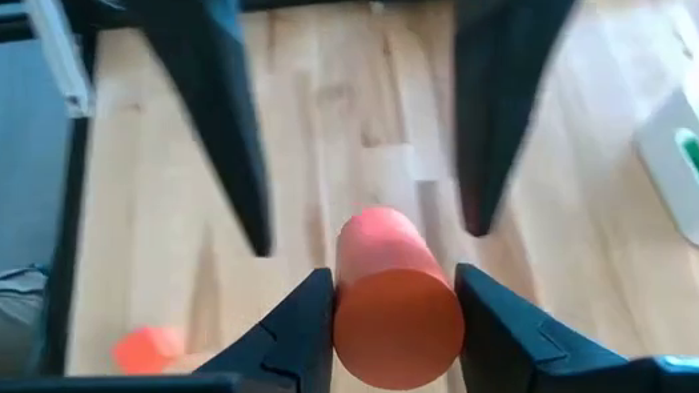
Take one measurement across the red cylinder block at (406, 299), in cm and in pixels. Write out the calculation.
Actual size ~ 2.5 cm
Edge pixels: (337, 296), (457, 302)
Size in the image = sqrt((457 - 337)**2 + (302 - 296)**2) = 120 px
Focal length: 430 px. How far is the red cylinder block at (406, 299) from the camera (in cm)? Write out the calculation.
Depth = focal length * actual size / size in the image = 430 * 2.5 / 120 = 9.0 cm
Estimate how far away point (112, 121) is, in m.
0.440
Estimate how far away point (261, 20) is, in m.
0.473
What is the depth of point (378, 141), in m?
0.418
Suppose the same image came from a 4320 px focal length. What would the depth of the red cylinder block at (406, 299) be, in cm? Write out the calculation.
Depth = focal length * actual size / size in the image = 4320 * 2.5 / 120 = 90.0 cm
